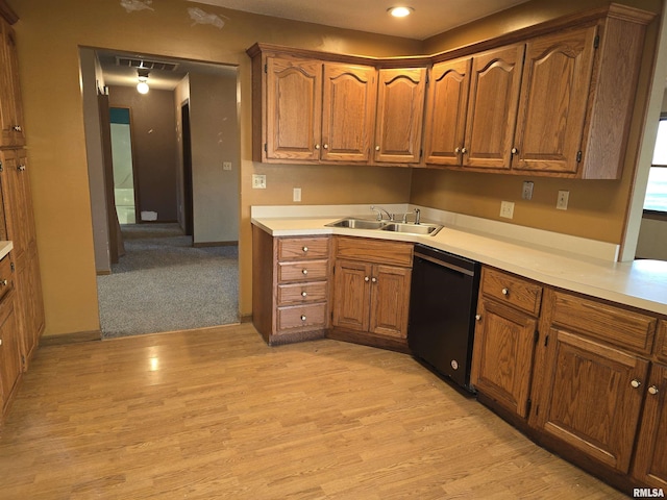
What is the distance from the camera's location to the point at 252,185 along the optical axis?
11.6 ft

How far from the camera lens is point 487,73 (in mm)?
2764

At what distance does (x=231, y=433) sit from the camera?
2.24 metres

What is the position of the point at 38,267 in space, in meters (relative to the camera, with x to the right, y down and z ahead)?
(-2.01, 0.12, 3.00)

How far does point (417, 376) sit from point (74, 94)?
9.66 feet

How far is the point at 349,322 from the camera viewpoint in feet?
10.9

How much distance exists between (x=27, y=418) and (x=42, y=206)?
1404 millimetres

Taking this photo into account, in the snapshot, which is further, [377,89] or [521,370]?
[377,89]

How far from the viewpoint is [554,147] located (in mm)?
2383

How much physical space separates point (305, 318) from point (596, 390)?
1.94 metres

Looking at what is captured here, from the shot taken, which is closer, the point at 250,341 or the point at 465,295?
the point at 465,295

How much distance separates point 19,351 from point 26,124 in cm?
147

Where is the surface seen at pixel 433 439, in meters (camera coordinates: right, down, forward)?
(0.51, 0.97, 2.26)

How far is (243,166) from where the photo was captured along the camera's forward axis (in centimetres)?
346

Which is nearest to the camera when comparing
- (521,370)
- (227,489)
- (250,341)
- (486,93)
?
(227,489)

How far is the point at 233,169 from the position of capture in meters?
6.55

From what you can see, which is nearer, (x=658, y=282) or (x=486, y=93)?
(x=658, y=282)

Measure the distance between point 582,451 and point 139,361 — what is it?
8.66 feet

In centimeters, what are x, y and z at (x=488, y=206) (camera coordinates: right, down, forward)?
(114, -32, 324)

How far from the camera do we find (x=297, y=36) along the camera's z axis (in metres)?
3.40

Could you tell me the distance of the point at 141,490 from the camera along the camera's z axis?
6.07ft

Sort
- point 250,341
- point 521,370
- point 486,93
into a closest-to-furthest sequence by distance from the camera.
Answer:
point 521,370 < point 486,93 < point 250,341

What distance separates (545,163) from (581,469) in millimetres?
1560
